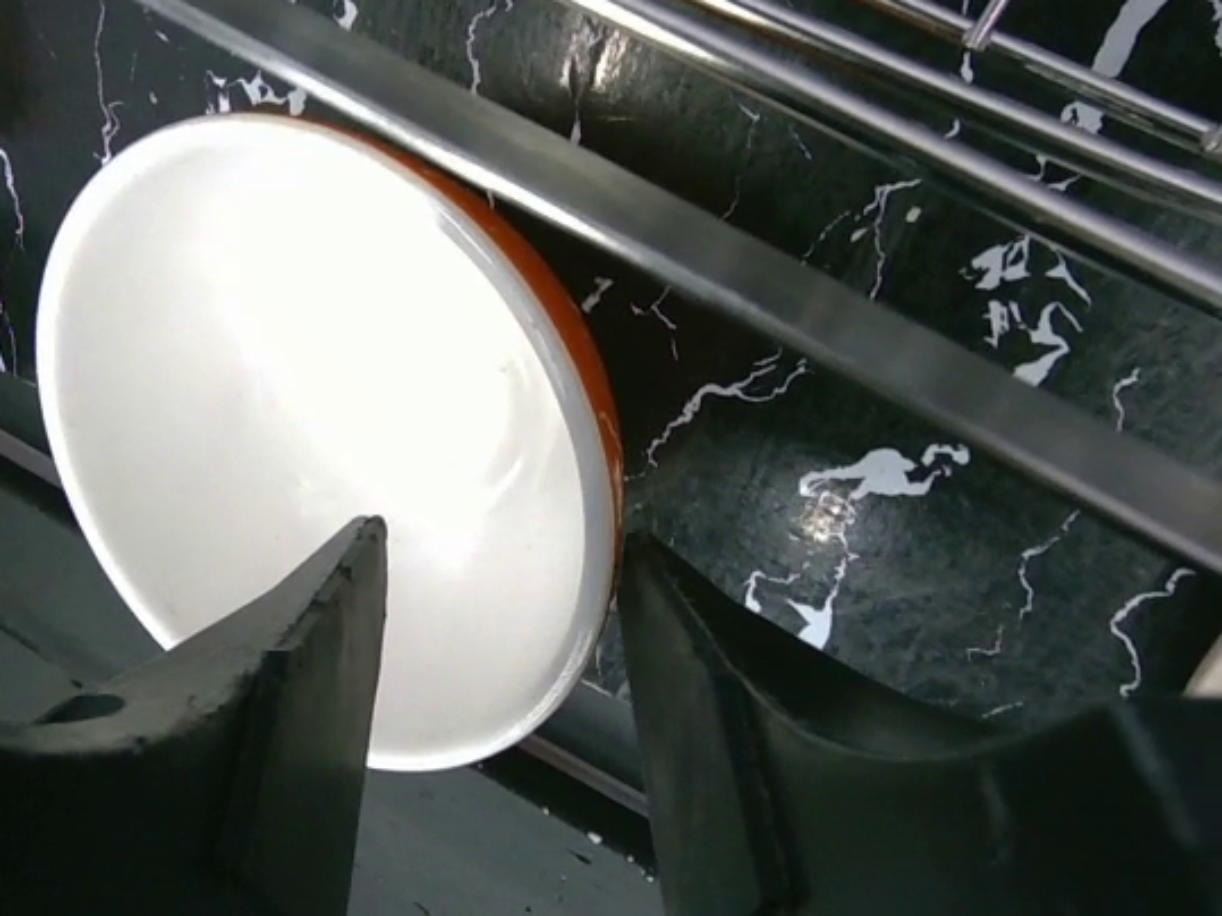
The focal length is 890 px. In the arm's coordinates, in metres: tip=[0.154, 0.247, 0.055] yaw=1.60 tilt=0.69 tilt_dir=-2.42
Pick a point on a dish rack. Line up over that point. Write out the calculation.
Dish rack: pixel (681, 10)
Where the gripper would land: (530, 517)
Gap right in the picture ~ 0.013 m
Gap up in the picture ~ 0.085 m
Picture right, in the arm's axes = (cos(yaw), sin(yaw)) = (cos(1.60), sin(1.60)) = (-0.029, 1.000)
Picture up, in the arm's axes = (-sin(yaw), cos(yaw)) = (-1.000, -0.029)
Move = gap right * picture right + gap up * picture up = 0.013 * (-0.029, 1.000) + 0.085 * (-1.000, -0.029) = (-0.085, 0.011) m
Target = tip + move = (0.154, 0.247) + (-0.085, 0.011) = (0.069, 0.258) m
Distance to move = sqrt((-0.085)**2 + 0.011**2) = 0.086 m
Lined up before moving (within 0.02 m)? 0.086 >= 0.02, so no
